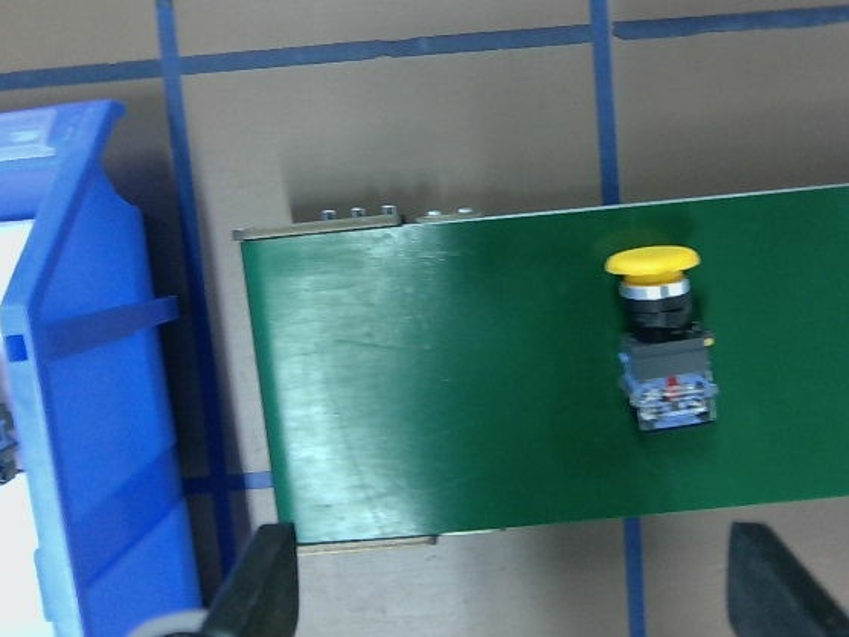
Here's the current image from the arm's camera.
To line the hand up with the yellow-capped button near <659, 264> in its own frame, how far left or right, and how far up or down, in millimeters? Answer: 74 right / 48 up
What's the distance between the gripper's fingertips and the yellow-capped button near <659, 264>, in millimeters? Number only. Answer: 187
